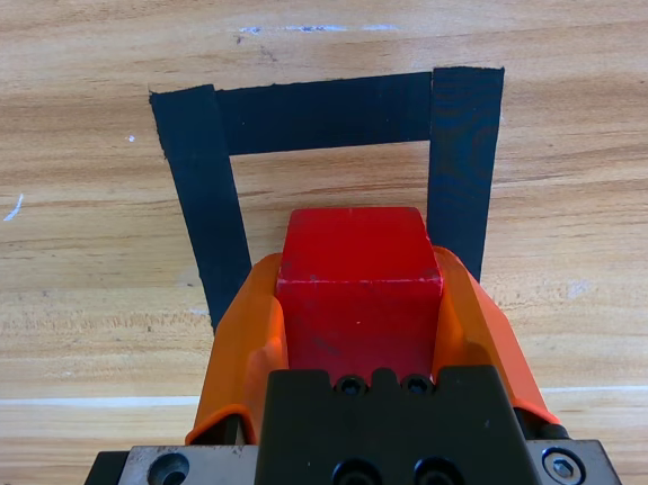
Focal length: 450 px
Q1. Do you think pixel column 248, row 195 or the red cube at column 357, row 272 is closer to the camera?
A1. The red cube at column 357, row 272.

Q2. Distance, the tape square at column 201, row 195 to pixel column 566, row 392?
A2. 16.8 cm.

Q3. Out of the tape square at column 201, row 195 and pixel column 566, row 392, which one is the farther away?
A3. Pixel column 566, row 392.

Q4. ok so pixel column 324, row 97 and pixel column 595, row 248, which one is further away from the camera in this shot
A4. Pixel column 595, row 248.

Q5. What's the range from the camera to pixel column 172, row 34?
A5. 12.2 cm.

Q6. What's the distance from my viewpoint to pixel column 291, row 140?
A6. 13.6 cm.

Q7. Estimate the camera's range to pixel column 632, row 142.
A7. 13.1 cm.

